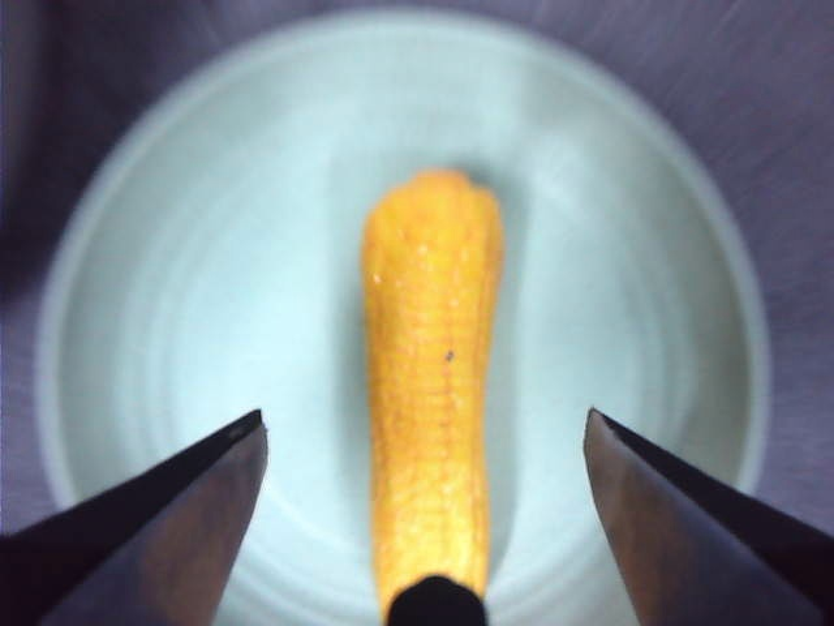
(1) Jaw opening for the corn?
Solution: 3.2 cm
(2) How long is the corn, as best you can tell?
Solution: 10.8 cm
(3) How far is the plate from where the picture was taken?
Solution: 18.8 cm
